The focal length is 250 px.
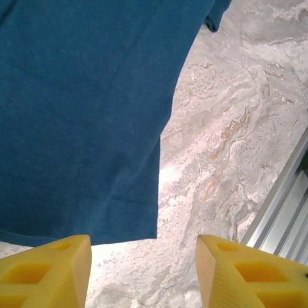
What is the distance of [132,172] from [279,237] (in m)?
0.19

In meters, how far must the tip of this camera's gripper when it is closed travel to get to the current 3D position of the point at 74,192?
0.09

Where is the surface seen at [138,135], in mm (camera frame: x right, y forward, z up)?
(-12, 195, 14)

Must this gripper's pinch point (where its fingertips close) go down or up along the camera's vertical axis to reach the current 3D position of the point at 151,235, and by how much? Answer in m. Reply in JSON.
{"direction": "down", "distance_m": 0.028}

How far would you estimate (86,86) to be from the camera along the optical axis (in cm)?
17.7

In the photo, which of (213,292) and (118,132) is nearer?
(213,292)

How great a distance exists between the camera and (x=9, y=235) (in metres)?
0.14

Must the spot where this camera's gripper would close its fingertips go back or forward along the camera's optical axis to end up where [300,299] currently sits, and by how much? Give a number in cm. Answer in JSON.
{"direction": "back", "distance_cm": 3.4}

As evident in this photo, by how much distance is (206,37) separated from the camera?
250 millimetres

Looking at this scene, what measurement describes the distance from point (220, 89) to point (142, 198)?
0.14 metres

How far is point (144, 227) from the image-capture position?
194mm

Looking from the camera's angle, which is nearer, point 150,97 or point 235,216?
point 150,97

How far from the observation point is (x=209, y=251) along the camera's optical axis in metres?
0.08

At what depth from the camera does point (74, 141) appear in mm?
170

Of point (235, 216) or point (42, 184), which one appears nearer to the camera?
point (42, 184)

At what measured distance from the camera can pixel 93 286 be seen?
172 millimetres

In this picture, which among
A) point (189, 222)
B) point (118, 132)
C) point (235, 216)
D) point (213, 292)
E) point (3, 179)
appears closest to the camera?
point (213, 292)

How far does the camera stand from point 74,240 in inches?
3.25

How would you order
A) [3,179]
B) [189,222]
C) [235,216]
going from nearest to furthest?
1. [3,179]
2. [189,222]
3. [235,216]

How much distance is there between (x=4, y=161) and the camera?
0.14 metres

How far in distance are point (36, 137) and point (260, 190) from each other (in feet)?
0.74

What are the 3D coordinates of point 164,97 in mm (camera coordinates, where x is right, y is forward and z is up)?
(9, 213, 48)

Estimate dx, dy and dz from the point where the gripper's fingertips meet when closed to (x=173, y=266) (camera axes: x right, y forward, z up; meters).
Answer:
(0.020, 0.115, -0.057)

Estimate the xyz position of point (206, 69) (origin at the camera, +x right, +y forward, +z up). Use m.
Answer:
(0.050, 0.245, 0.081)

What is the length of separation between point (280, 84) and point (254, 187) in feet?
0.43

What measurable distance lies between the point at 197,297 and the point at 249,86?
215mm

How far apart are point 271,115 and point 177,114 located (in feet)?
0.44
